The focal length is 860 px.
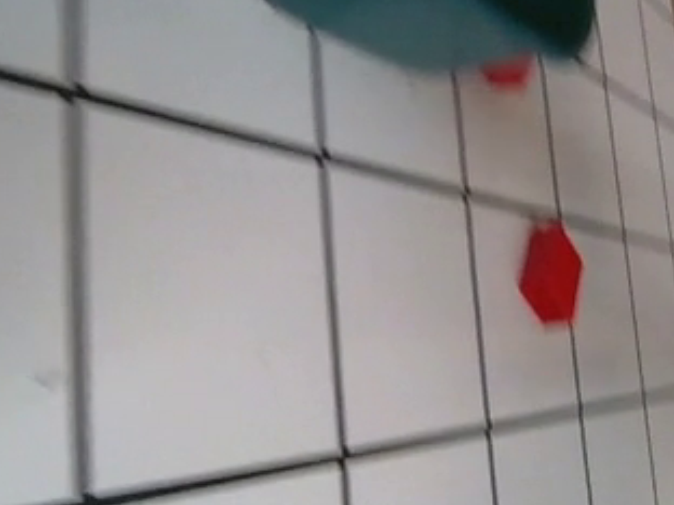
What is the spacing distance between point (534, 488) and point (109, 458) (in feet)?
0.764

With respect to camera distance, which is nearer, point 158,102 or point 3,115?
point 3,115

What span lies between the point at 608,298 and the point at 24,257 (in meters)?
0.372

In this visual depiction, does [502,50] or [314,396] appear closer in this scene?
[314,396]

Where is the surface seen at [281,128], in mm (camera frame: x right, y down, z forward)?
(-18, -40, 276)

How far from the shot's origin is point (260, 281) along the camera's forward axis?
0.257m

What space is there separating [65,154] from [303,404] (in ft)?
0.349

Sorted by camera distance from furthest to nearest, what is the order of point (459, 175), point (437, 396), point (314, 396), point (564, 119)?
point (564, 119) → point (459, 175) → point (437, 396) → point (314, 396)

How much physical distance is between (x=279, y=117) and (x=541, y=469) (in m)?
0.212

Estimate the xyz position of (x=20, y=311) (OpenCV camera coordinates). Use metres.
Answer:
(-0.071, 0.013, 0.193)

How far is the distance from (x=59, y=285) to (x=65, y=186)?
0.080 ft

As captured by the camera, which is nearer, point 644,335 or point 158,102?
point 158,102

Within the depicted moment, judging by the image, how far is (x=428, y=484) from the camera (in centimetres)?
31.3

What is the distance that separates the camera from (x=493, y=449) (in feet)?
1.167

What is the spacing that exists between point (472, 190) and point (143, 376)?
0.198 metres

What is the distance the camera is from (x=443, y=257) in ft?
1.135

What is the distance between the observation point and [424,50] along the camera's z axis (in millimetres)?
300

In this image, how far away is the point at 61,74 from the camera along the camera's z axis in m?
0.211

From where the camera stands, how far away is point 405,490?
0.301 metres

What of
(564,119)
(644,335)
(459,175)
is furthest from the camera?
(644,335)

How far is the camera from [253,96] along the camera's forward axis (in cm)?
26.8

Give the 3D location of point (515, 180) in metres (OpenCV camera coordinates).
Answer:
(0.086, -0.035, 0.412)

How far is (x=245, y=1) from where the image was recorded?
27.0 cm
